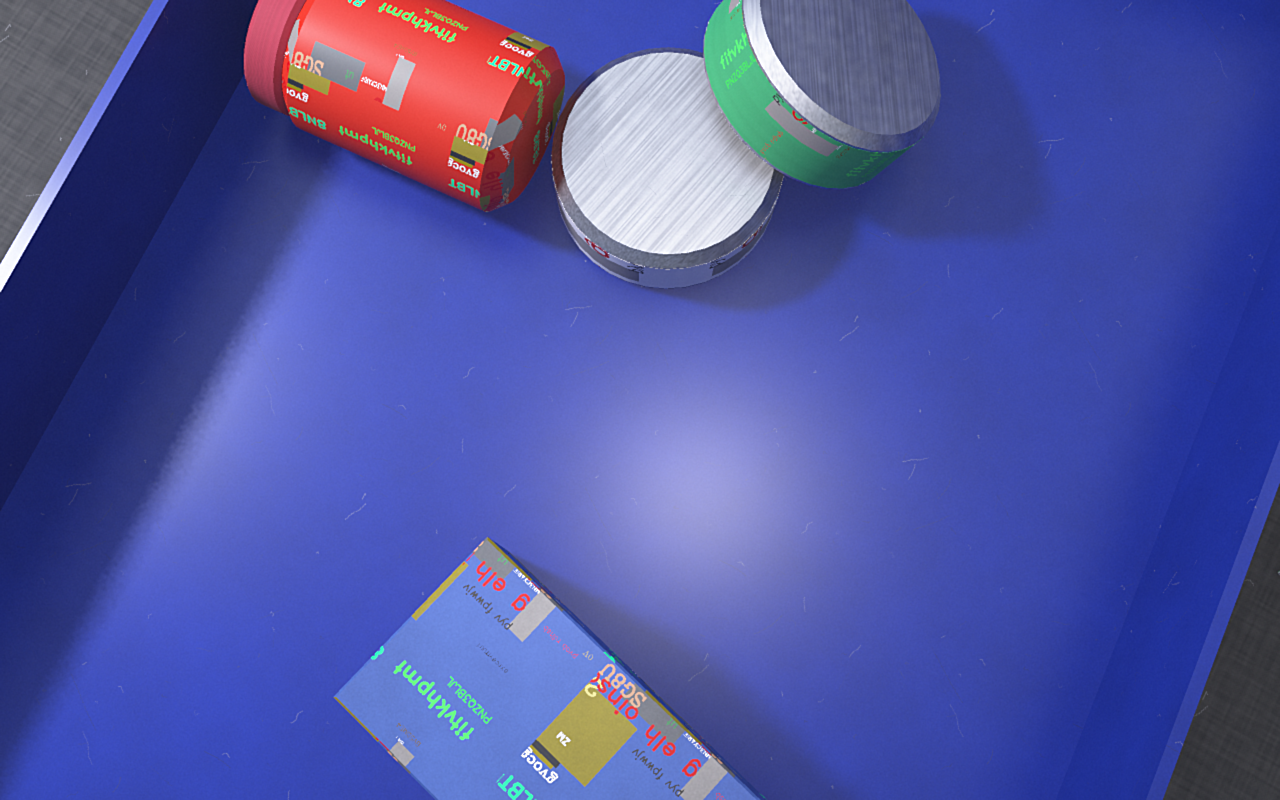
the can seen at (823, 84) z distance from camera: 16.8 inches
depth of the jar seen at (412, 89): 17.0 inches
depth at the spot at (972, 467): 18.5 inches
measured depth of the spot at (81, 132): 16.4 inches
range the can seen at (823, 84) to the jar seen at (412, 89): 5.5 inches
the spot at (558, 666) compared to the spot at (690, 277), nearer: the spot at (558, 666)
